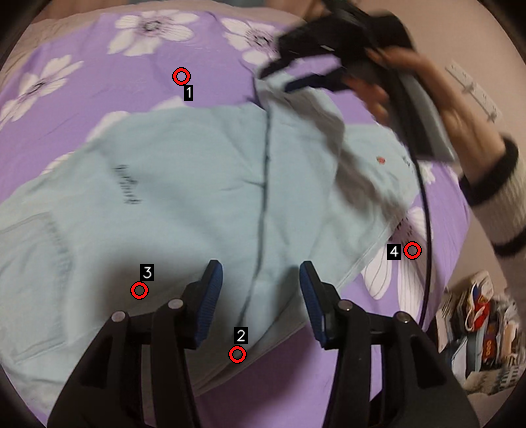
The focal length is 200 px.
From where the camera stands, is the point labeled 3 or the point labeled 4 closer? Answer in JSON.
{"estimate": "point labeled 3"}
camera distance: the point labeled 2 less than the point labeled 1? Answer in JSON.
{"estimate": true}
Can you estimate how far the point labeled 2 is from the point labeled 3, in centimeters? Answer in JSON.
{"estimate_cm": 7.2}
